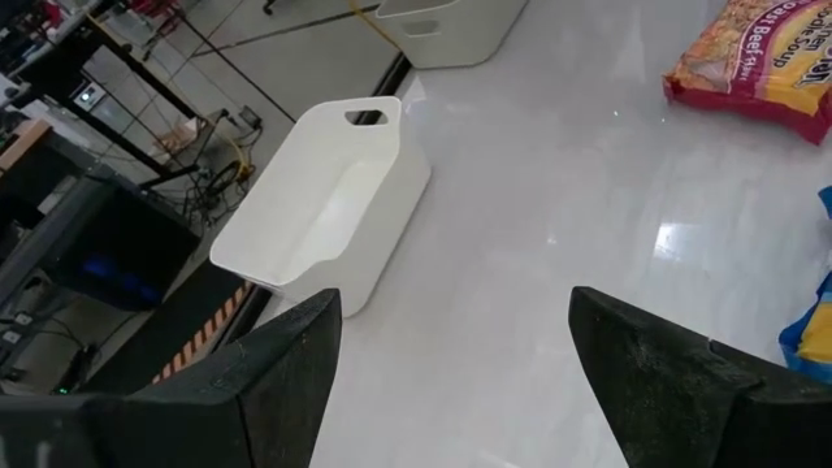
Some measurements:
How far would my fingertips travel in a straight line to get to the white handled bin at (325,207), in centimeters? My estimate: 37.3 centimeters.
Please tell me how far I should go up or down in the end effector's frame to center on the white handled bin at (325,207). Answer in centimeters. The up/down move of the end effector in its own frame that lines it up with the white handled bin at (325,207) is 7.0 centimeters down.
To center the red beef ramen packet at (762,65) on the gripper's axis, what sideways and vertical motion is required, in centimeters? Go 21.7 centimeters to the right and 6.9 centimeters up.
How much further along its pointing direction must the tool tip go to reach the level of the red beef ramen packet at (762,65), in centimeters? The red beef ramen packet at (762,65): 20.3 centimeters.
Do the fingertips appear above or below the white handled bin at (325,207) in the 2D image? The fingertips appear below the white handled bin at (325,207) in the 2D image.
